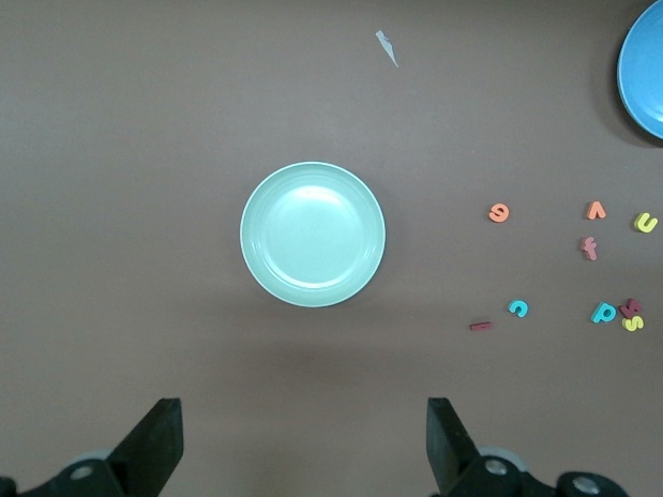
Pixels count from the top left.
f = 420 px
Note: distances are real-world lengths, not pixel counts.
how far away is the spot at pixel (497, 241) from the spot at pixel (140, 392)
Close to 0.568 meters.
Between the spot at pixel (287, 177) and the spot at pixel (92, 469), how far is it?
About 0.486 meters.
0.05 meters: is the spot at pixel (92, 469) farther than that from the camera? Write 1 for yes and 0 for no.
1
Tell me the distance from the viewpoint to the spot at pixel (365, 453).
It's 0.620 meters away.
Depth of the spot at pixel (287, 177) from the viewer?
Roughly 0.565 meters from the viewpoint.
